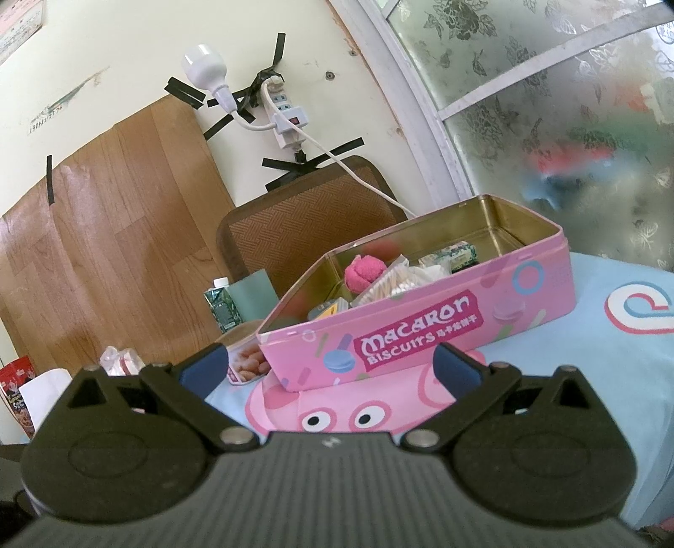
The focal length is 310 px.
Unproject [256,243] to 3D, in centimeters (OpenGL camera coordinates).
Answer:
(-14.2, 4.9, -60.2)

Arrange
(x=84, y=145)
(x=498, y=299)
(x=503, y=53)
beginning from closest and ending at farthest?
(x=498, y=299) < (x=503, y=53) < (x=84, y=145)

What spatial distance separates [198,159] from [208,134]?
65mm

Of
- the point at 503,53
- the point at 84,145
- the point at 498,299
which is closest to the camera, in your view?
the point at 498,299

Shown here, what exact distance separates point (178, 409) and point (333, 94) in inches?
27.98

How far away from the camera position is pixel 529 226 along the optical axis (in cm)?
29.8

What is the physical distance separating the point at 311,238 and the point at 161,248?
31.2 cm

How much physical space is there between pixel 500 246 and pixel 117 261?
71.8 cm

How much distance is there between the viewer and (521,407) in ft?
0.229

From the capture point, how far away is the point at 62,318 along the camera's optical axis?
0.545 meters

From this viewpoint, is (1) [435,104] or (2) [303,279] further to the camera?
(1) [435,104]

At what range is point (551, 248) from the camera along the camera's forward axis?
0.196m

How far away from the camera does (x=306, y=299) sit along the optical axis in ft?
1.420

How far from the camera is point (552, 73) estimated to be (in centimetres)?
28.7

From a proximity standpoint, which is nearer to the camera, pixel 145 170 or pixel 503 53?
pixel 503 53

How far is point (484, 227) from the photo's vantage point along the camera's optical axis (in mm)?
479

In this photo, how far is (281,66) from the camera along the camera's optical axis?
60.1 centimetres

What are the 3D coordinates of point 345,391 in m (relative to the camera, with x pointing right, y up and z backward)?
(0.014, -0.109, -0.264)

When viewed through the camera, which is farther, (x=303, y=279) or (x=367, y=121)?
(x=367, y=121)

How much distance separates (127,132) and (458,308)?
69.6 centimetres

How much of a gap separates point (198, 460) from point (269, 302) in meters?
0.519

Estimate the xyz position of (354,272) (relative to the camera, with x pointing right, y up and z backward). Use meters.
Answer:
(0.036, -0.005, -0.462)

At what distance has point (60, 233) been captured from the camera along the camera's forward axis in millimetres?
524
